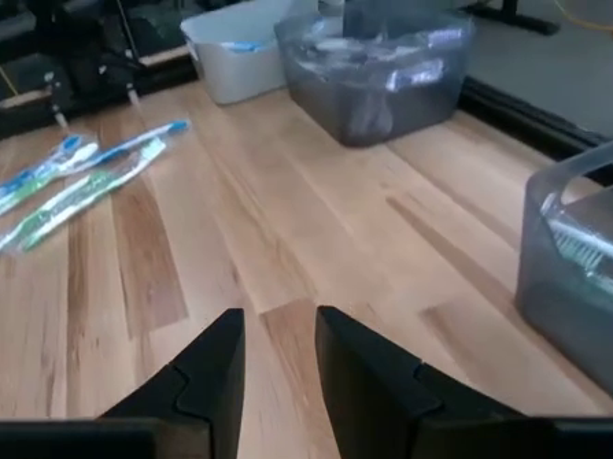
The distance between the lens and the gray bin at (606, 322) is 204 millimetres.
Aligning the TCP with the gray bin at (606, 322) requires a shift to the right.
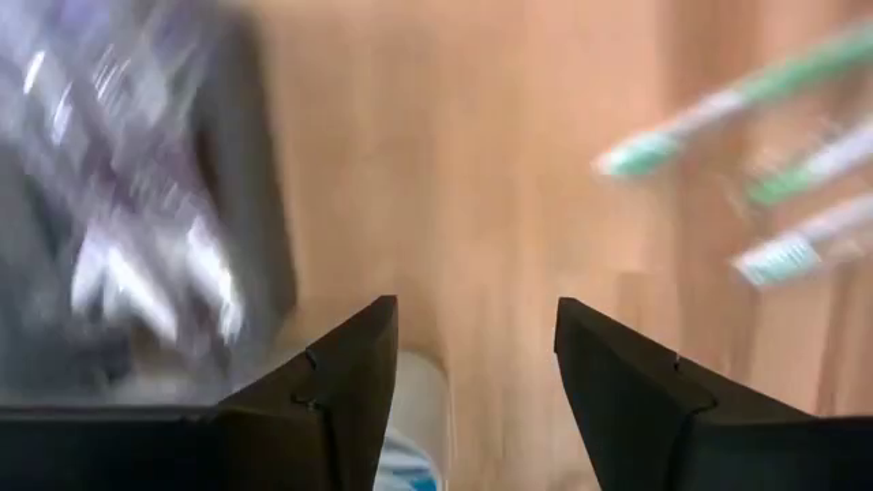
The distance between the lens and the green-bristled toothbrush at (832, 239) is 206 millimetres.
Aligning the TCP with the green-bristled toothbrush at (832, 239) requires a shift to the right.
